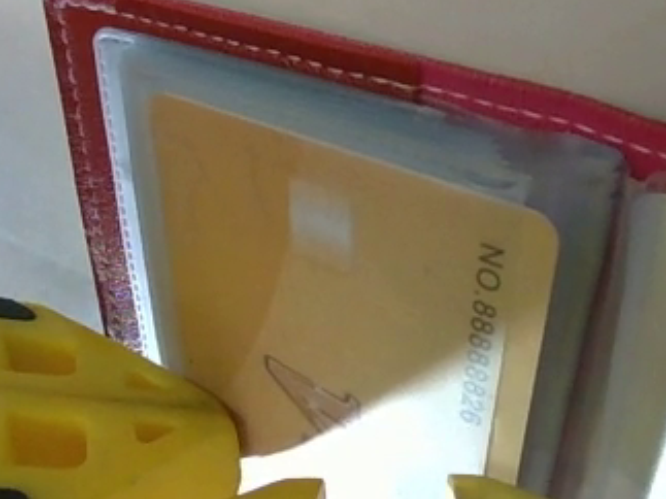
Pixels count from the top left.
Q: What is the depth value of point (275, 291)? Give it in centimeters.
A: 10.5 cm.
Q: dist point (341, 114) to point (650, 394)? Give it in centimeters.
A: 4.5 cm.
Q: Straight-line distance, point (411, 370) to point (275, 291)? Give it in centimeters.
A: 2.1 cm.
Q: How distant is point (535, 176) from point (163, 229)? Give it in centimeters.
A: 5.7 cm.
